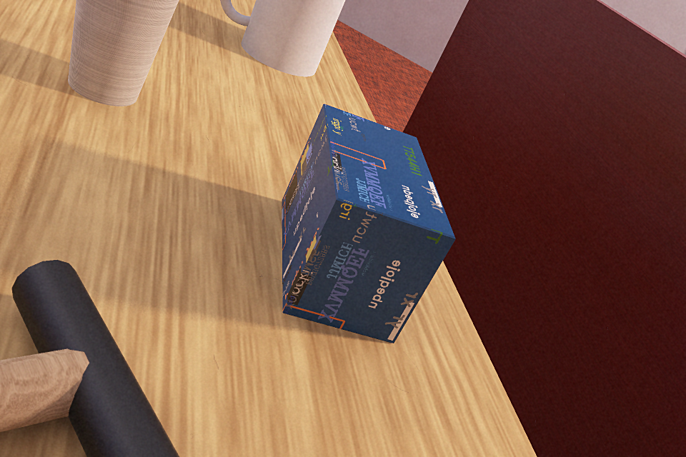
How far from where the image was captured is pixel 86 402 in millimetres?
250

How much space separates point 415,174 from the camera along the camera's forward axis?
40.1cm

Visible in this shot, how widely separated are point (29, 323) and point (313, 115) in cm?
38.4

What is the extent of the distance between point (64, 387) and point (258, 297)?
0.137 metres

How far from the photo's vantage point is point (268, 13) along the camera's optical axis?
0.663 m

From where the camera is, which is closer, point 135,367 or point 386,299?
point 135,367

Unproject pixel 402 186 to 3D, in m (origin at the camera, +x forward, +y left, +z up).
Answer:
(0.380, -0.032, 0.023)

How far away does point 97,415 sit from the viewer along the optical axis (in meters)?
0.246

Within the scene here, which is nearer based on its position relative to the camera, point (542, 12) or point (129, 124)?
point (129, 124)

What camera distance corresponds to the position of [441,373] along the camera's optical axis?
385mm

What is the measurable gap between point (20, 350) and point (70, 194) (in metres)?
0.122

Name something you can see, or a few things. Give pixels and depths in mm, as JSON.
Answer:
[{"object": "box", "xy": [360, 227], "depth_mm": 347}]

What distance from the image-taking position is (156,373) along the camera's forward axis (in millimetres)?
303

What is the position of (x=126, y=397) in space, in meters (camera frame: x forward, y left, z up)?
(0.252, 0.078, -0.061)

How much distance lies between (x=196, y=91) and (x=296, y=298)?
26.1cm

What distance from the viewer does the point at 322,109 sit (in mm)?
434

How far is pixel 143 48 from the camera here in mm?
468

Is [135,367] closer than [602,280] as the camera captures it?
Yes
